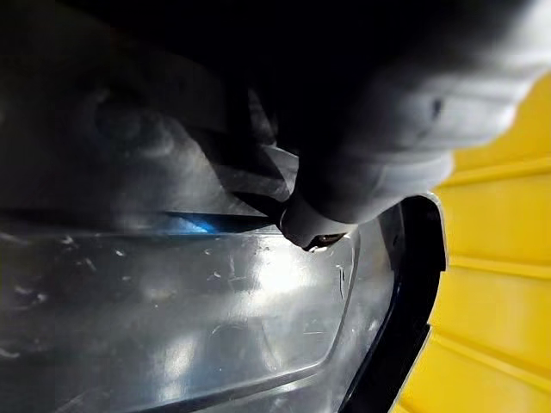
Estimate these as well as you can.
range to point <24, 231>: 0.094 metres.
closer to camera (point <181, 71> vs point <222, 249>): Point <181, 71>.
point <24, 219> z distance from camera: 0.093 metres.
